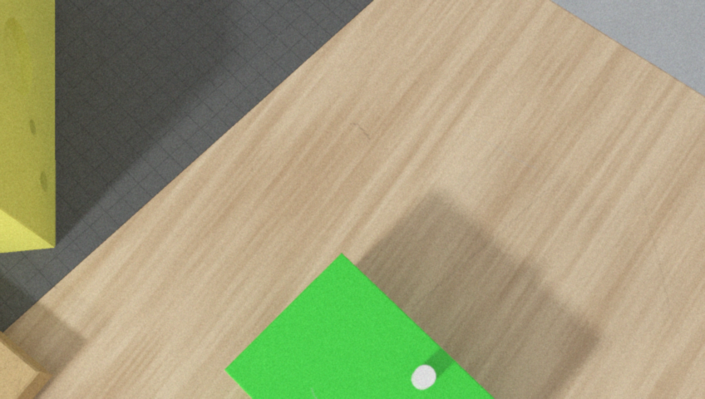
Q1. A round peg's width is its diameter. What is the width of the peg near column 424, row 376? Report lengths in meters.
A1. 0.007 metres

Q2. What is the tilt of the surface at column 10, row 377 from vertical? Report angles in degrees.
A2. 90 degrees

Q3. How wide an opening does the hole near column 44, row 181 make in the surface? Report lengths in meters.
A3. 0.008 metres

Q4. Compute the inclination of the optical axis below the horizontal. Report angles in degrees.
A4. 73 degrees

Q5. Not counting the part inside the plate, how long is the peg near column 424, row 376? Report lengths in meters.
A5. 0.011 metres

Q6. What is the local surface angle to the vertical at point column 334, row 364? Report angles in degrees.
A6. 90 degrees

